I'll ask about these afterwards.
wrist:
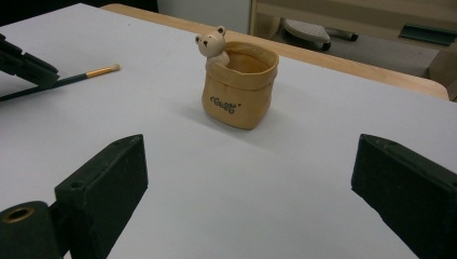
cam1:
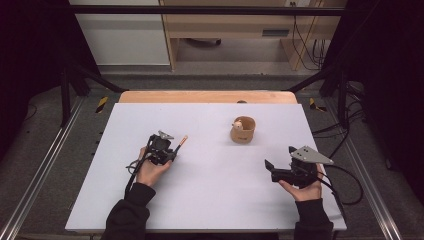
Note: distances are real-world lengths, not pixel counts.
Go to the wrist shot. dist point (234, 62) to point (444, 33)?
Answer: Best guess: 131.0 centimetres.
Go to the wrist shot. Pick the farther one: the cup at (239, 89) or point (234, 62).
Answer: Point (234, 62), it's more distant.
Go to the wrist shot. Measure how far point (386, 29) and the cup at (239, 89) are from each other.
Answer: That's roughly 130.3 centimetres.
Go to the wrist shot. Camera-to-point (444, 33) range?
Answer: 107.1 centimetres or so.
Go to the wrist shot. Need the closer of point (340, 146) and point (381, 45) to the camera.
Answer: Point (340, 146), I think.
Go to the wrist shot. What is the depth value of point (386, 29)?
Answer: Looks like 117.0 centimetres.
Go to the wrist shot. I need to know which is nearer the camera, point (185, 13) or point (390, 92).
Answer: Should be point (390, 92).
